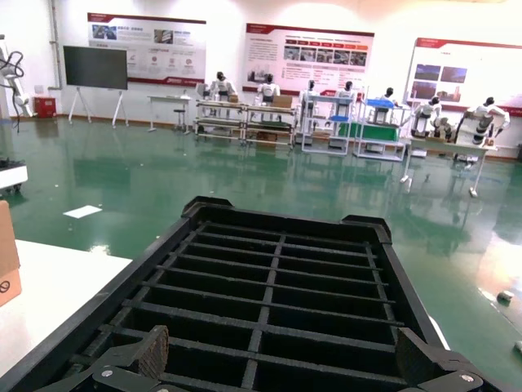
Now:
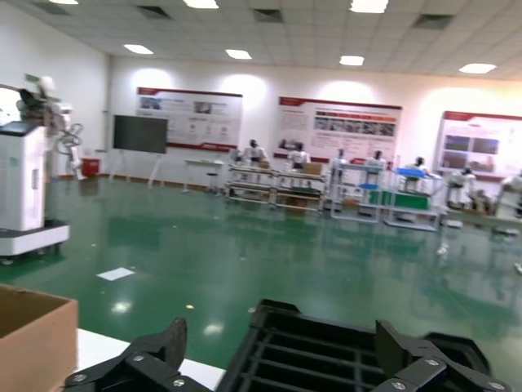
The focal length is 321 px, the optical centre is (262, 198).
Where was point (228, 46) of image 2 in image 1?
out of view
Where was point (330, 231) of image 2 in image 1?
[301, 165]
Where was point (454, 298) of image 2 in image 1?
[412, 220]
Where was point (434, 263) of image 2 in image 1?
[398, 191]
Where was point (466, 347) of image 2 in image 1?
[378, 225]
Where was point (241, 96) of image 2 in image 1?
[205, 23]
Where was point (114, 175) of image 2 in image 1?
[73, 115]
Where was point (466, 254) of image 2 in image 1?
[428, 182]
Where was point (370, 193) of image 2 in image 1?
[340, 126]
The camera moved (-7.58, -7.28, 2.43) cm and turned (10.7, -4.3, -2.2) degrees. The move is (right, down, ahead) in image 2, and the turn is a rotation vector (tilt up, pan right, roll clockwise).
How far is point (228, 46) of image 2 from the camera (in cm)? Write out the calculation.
Match in image 1: out of view, so can't triangulate
Depth by eye: about 659.3 cm
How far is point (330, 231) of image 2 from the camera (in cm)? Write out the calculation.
Match in image 1: (301, 165)
Lens distortion: small
Without the rotation = (301, 165) rotated by (-10.7, 4.3, 2.2) degrees = (326, 227)
Parallax in x = 326 - 330 = -4 px, too small to triangulate
Depth by eye: about 494.9 cm
